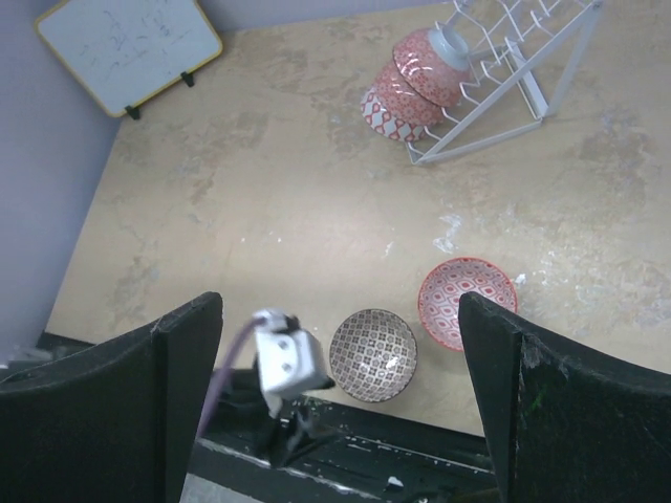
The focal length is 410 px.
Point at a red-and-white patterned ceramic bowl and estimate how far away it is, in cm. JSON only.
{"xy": [399, 99], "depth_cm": 55.2}
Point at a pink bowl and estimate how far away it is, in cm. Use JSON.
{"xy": [432, 57], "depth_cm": 50.4}
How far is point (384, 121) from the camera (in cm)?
58.3
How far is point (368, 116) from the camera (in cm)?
59.7
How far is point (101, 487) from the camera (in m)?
0.081
